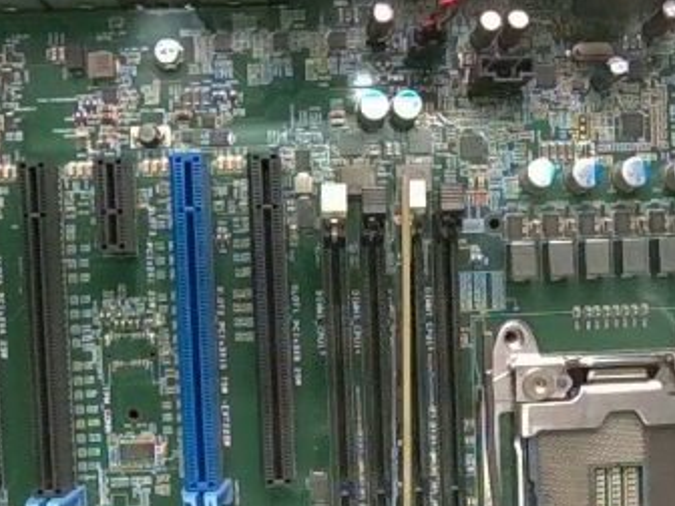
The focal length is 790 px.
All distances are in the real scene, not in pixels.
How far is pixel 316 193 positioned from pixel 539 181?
61 millimetres

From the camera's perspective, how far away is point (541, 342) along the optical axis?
221mm

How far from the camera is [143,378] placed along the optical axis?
220 millimetres

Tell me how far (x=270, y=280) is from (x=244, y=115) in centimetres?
4.7

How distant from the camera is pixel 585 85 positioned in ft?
0.741

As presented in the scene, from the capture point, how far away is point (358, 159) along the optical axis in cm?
22.3

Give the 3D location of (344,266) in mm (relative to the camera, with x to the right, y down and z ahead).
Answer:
(2, 4, 219)

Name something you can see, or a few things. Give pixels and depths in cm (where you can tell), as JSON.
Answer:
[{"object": "empty CPU socket", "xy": [617, 494], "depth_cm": 21.8}, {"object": "ram", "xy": [406, 424]}]

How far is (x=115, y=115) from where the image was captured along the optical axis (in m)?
0.223

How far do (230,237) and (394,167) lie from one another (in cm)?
5.0

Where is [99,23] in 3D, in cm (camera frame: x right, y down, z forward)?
(-6.5, -6.3, 22.5)

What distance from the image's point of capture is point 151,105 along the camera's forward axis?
22.4 centimetres

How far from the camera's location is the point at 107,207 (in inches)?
8.43

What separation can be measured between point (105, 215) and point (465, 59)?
108 mm

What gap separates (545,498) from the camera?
21.7 centimetres
